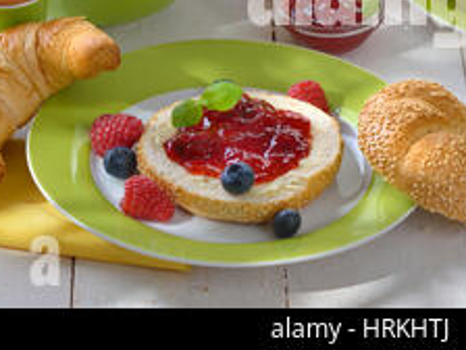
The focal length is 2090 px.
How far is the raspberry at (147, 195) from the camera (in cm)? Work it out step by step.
Opposite edges: (119, 203), (174, 203)
Actual span ≈ 2.6 cm
Span in pixels = 174 − 119 = 55 px
Distance = focal length × actual span / span in pixels = 2090 × 2.6 / 55 = 98.8 cm
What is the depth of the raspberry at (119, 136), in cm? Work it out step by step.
Opposite edges: (89, 133), (142, 133)
Actual span ≈ 2.6 cm
Span in pixels = 142 − 89 = 53 px
Distance = focal length × actual span / span in pixels = 2090 × 2.6 / 53 = 102.5 cm
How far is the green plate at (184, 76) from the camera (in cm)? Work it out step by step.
Opposite edges: (43, 195), (408, 197)
Actual span ≈ 17.5 cm
Span in pixels = √((408 − 43)² + (197 − 195)²) = 365 px
Distance = focal length × actual span / span in pixels = 2090 × 17.5 / 365 = 100.2 cm
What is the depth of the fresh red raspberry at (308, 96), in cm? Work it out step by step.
Opposite edges: (288, 90), (330, 109)
Actual span ≈ 2.3 cm
Span in pixels = √((330 − 288)² + (109 − 90)²) = 46 px
Distance = focal length × actual span / span in pixels = 2090 × 2.3 / 46 = 104.5 cm
